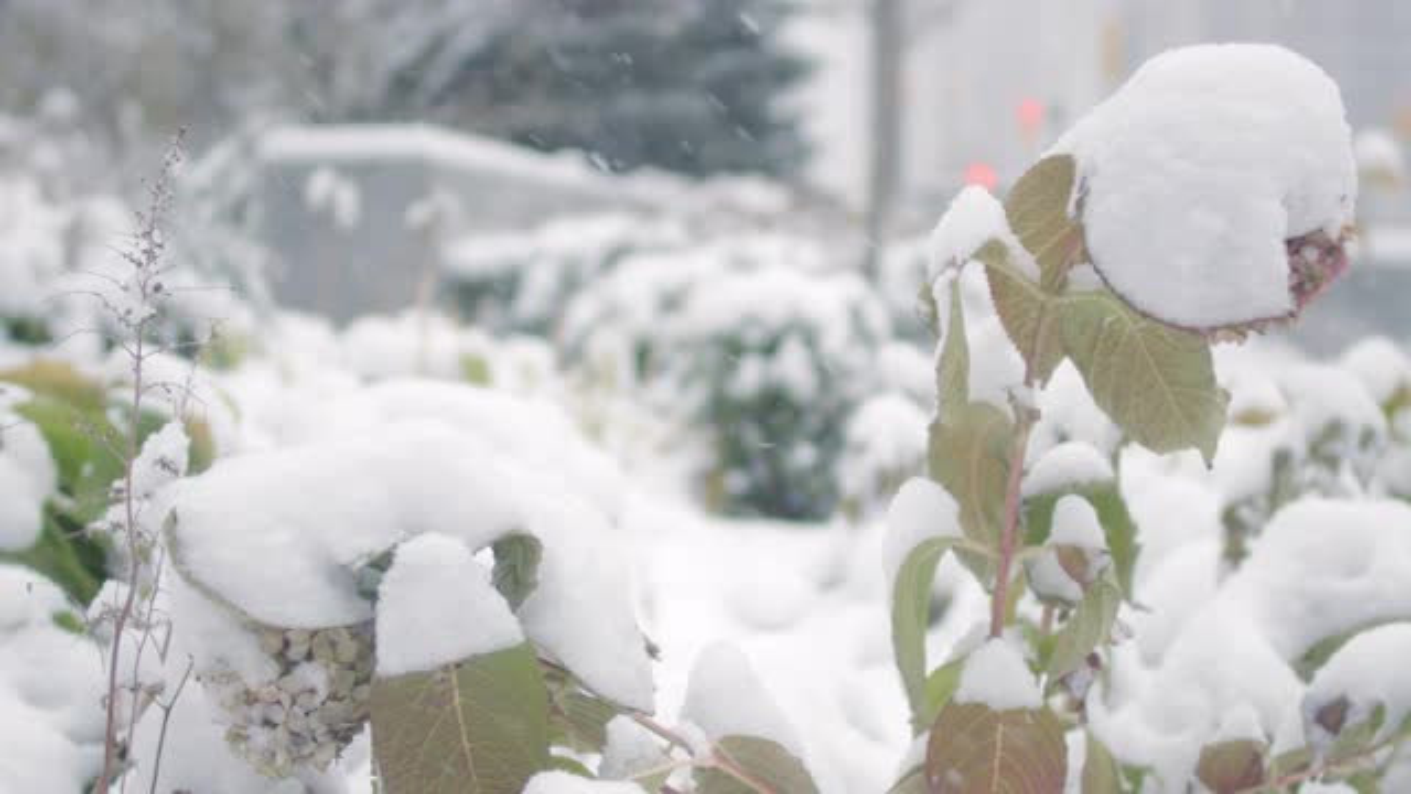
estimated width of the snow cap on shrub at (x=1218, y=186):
0.138 metres.
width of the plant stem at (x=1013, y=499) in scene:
0.008 metres.
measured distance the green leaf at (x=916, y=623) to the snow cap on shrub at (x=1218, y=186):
0.287 metres.
